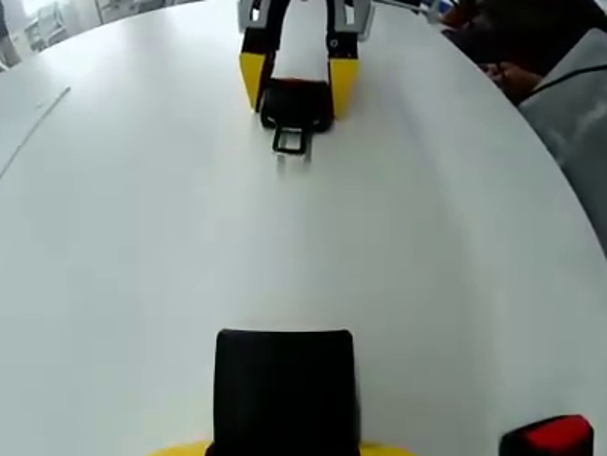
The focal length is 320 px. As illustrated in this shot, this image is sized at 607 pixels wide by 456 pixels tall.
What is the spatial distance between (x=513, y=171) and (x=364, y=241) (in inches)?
6.91

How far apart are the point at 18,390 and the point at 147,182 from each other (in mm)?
158

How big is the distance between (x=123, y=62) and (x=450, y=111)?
1.358 feet

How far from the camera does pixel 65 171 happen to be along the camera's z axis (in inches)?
8.44

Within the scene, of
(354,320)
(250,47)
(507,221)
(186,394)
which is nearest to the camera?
(186,394)

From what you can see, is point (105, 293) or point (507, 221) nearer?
point (105, 293)

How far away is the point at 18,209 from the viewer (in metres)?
0.19

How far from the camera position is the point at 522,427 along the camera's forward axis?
111 mm

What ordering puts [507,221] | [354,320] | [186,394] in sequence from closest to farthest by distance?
[186,394], [354,320], [507,221]

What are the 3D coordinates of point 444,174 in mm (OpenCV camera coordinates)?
(103, -43, 220)

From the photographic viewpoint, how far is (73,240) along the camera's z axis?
0.17 m

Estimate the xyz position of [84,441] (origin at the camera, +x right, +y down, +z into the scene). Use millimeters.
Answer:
(-105, 97, 100)

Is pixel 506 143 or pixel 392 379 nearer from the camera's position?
pixel 392 379

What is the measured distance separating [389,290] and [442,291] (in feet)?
0.10

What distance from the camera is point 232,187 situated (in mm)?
198

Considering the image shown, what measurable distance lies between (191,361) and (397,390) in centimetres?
9.7

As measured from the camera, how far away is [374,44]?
0.39 m

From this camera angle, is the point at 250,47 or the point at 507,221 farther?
the point at 250,47

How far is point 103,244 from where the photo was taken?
0.17 m

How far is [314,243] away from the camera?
0.573 feet

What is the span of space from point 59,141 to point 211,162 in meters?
0.18

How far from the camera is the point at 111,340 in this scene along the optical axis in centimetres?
13.4

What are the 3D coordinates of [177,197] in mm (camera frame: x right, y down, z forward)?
(-79, -21, 193)
